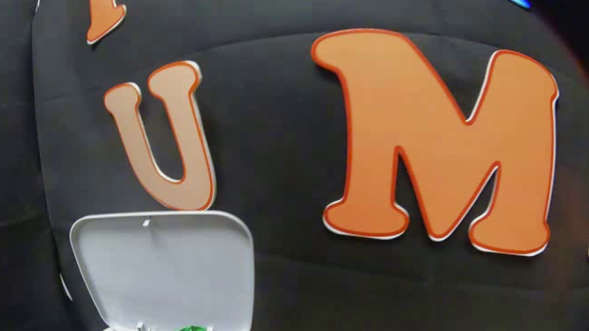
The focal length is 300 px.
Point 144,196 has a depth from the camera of 56 centimetres.
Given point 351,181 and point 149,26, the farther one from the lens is point 149,26.
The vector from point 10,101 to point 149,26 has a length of 57 centimetres.
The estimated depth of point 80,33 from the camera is 55 centimetres.
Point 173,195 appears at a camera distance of 53 centimetres.
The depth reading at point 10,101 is 56 centimetres.
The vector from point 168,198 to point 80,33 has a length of 57 centimetres.
